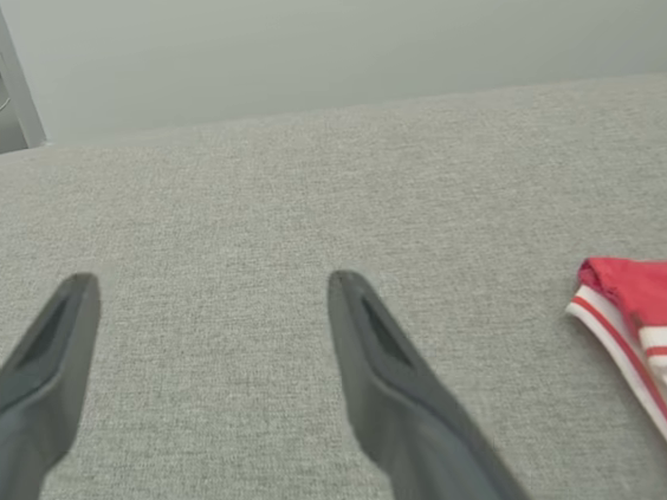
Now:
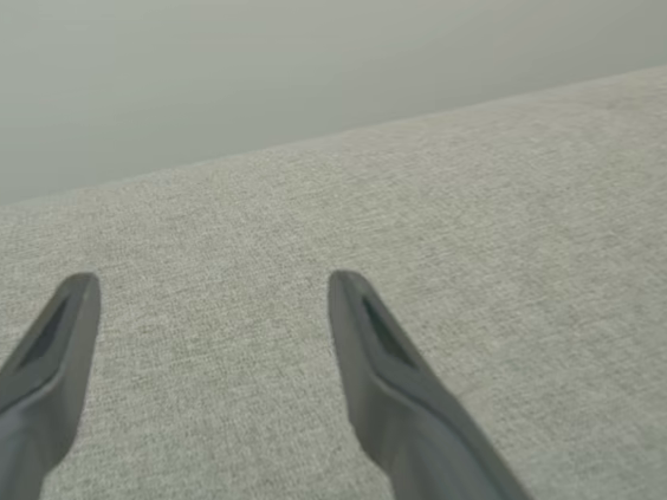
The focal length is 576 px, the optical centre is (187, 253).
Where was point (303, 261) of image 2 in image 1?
[559, 149]
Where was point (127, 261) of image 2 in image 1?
[424, 140]
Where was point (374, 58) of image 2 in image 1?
[628, 17]
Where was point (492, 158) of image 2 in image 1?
out of view
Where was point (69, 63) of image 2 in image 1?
[344, 6]
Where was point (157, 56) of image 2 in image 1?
[421, 3]
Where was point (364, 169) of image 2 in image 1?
[613, 98]
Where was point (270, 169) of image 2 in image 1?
[530, 94]
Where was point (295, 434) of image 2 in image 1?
[551, 231]
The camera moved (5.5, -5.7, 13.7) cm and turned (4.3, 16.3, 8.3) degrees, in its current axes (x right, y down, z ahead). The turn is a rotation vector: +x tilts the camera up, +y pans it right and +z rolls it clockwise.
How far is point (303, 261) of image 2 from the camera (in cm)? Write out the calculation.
In image 1: (559, 149)
Lens distortion: small
Corrected for the turn = (559, 149) rotated by (-4.3, -16.3, -8.3) degrees = (343, 168)
Parallax in y = 168 - 261 = -93 px
Pixels from centre = 168 - 253 = -85 px
Depth = (focal length · move down - pixels from centre · move ahead) / parallax = (576 · (-5.7) - (-85) · 13.7) / (-93) = (-3283.2 - (-1164.5)) / (-93) = -2118.7 / (-93) = 22.8 cm
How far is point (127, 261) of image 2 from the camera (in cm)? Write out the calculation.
In image 1: (424, 140)
Lens distortion: small
Corrected for the turn = (424, 140) rotated by (-4.3, -16.3, -8.3) degrees = (233, 171)
Parallax in x = 233 - 127 = 106 px
Pixels from centre = 233 - 187 = 46 px
Depth = (focal length · move right - pixels from centre · move ahead) / parallax = (576 · 5.5 - 46 · 13.7) / 106 = (3168 - 630.2) / 106 = 2537.8 / 106 = 23.9 cm
